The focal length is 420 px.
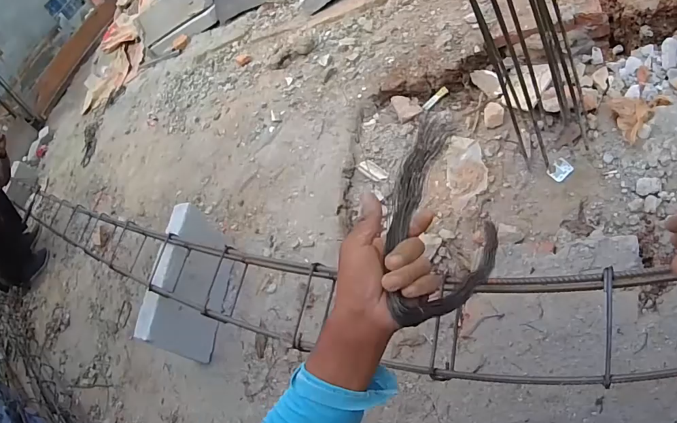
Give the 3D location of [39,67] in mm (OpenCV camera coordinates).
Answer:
(-4184, -1498, 4426)

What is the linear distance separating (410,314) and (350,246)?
0.084m

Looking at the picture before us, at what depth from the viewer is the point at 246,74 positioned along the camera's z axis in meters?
1.565

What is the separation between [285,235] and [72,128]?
2.300 m

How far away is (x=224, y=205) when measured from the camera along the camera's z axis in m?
1.271

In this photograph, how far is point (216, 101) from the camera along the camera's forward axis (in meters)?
1.578

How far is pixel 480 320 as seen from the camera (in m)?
0.717

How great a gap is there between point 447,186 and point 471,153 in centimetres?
10.1

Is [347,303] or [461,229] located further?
[461,229]

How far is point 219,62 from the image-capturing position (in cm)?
172.7

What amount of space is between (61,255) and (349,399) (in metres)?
1.986

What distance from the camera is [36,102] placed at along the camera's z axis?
109.87 inches

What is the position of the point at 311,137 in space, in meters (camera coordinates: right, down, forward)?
(-0.075, -0.208, 1.171)

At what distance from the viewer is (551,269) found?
67.9 cm

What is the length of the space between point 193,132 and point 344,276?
1343 millimetres

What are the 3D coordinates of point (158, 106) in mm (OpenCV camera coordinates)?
(-874, -439, 1834)

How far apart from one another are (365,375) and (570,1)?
3.416 feet

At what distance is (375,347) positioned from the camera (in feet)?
1.236

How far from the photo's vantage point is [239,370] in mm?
972
